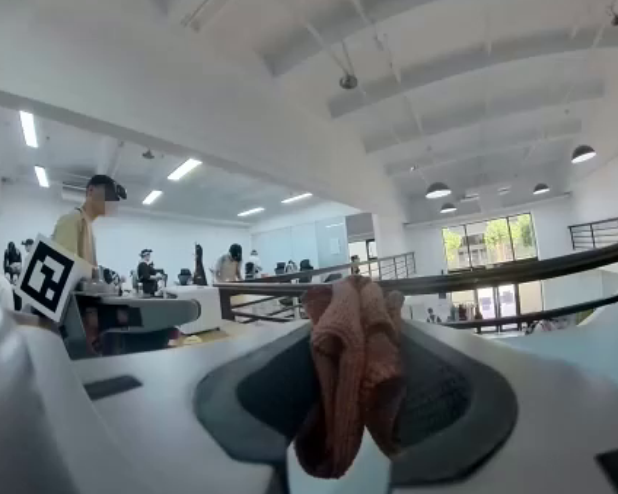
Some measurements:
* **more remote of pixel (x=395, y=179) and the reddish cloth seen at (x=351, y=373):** pixel (x=395, y=179)
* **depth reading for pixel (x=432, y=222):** 5.7 m
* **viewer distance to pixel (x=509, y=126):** 2.9 m
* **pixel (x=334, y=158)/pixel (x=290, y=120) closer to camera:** pixel (x=290, y=120)
